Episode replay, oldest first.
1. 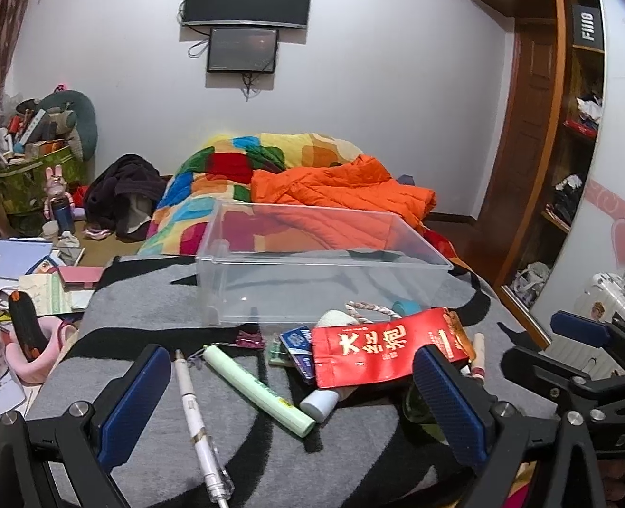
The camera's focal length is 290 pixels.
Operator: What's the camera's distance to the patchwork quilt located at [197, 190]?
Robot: 0.812 m.
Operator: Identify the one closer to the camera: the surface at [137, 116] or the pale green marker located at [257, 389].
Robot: The pale green marker located at [257, 389].
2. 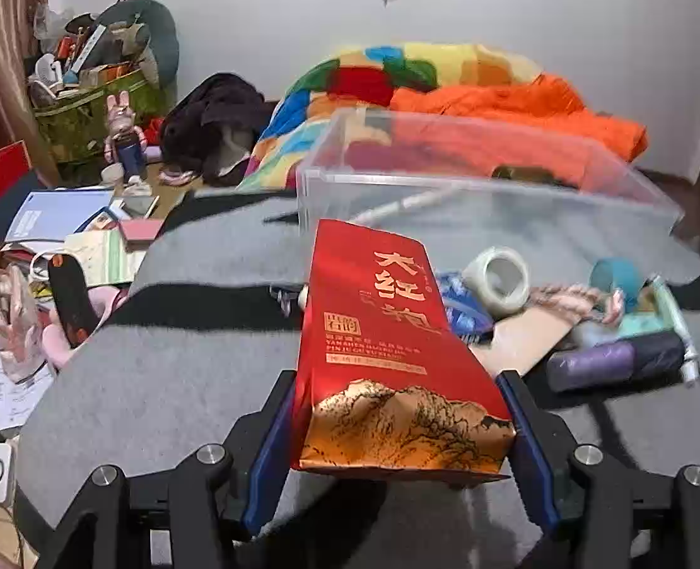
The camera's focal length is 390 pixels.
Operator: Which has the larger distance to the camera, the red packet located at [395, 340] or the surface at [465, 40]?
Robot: The surface at [465, 40].
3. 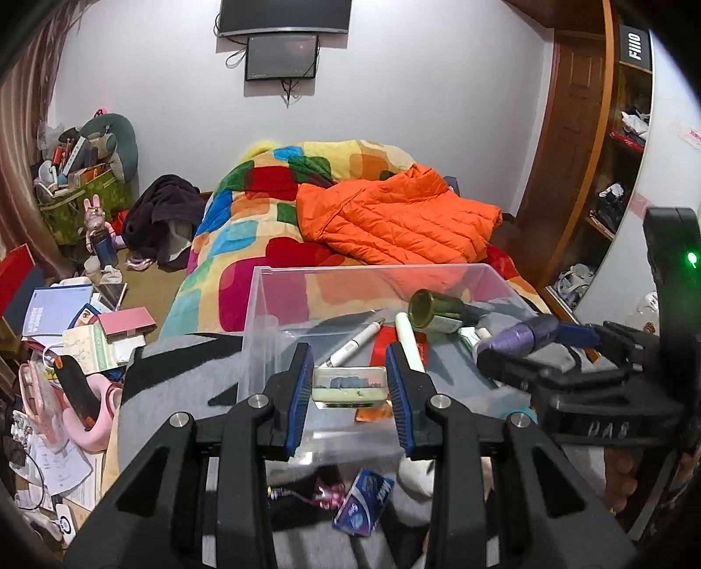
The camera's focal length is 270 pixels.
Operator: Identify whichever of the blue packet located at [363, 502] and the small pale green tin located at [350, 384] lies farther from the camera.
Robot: The blue packet.
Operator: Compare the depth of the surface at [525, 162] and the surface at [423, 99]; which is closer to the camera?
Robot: The surface at [423, 99].
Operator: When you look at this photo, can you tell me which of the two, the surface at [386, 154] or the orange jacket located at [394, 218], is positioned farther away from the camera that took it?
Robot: The surface at [386, 154].
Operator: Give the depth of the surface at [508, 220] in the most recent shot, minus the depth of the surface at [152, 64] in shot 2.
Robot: 0.878 m.
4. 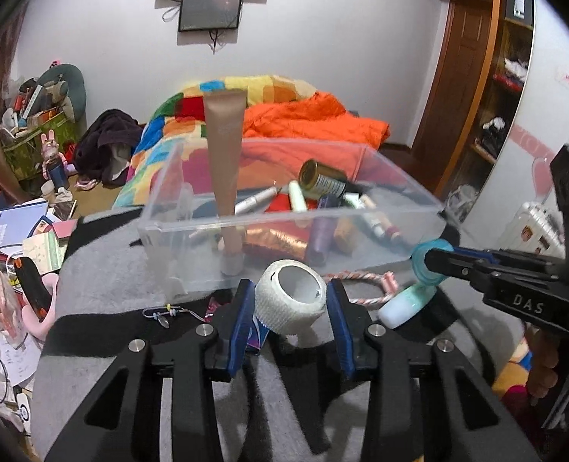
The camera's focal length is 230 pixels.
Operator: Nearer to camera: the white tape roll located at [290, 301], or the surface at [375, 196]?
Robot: The white tape roll located at [290, 301].
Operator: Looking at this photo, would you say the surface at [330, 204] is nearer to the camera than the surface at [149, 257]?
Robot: No.
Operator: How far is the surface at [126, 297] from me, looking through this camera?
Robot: 0.157 m.
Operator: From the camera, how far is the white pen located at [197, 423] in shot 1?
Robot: 0.162 m.
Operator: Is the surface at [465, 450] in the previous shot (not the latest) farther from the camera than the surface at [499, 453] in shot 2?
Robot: No.
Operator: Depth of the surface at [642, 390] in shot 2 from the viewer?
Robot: 0.165 m.
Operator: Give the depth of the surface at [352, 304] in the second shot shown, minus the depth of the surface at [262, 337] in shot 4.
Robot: -0.024 m.
